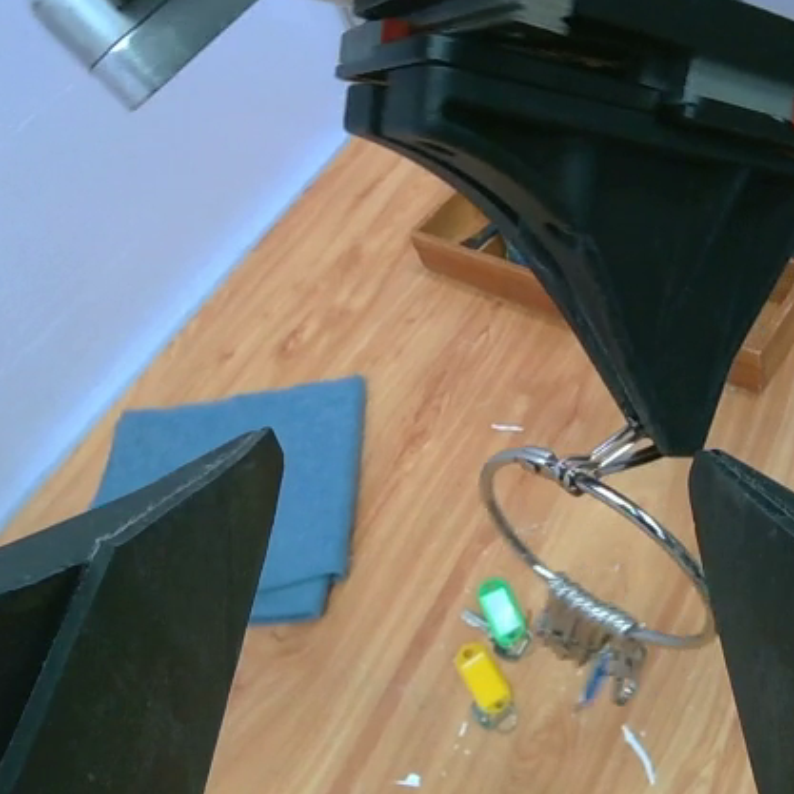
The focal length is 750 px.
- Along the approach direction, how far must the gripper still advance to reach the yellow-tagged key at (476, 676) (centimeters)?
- 6.7 cm or so.
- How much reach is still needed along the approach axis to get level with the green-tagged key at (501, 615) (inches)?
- Close to 4.1 in.
